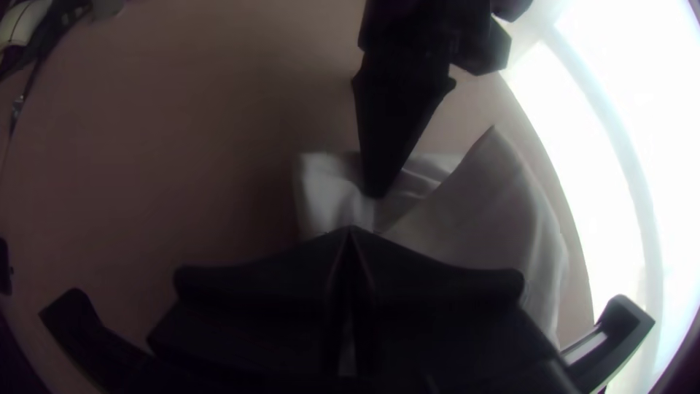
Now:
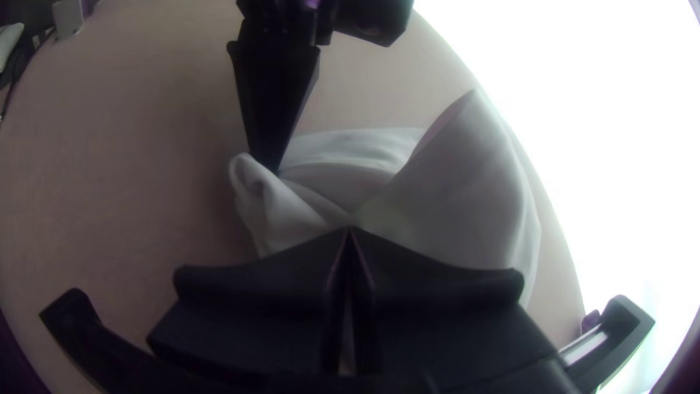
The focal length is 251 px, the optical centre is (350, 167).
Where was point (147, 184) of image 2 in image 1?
[218, 206]
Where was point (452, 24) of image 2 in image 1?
hidden
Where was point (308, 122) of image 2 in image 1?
hidden
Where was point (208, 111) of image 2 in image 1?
[287, 128]
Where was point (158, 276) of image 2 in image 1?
hidden
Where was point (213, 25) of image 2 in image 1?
[279, 28]
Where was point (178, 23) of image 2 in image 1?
[239, 21]
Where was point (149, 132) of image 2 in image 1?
[218, 144]
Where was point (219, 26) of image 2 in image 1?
[287, 31]
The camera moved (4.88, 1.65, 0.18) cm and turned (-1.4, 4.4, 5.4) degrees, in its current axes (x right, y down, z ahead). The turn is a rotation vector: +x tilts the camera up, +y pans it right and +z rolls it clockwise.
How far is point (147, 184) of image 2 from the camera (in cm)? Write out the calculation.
Same point in image 1: (218, 206)
Lens distortion: too large to triangulate
Depth by eye ≈ 12.5 cm
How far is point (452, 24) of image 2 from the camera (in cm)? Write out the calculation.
Same point in image 1: hidden, so can't triangulate
Depth by eye ≈ 57.1 cm
